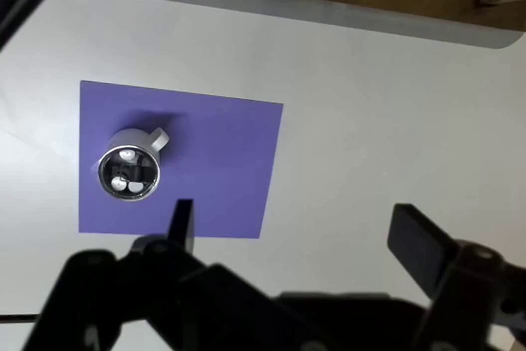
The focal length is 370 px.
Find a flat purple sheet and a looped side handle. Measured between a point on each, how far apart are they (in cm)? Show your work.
Flat purple sheet: at (218, 166), depth ≈ 63.6 cm
Looped side handle: at (159, 139), depth ≈ 52.0 cm
Offset in the image plane ≈ 8.9 cm
Depth offset = 63.6 - 52.0 = 11.6 cm
Total distance = √(offset in the image plane² + depth offset²) = √(8.9² + 11.6²) = 14.6 cm
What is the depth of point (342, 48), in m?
0.600
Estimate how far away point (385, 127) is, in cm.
66.6
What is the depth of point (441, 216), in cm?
76.7
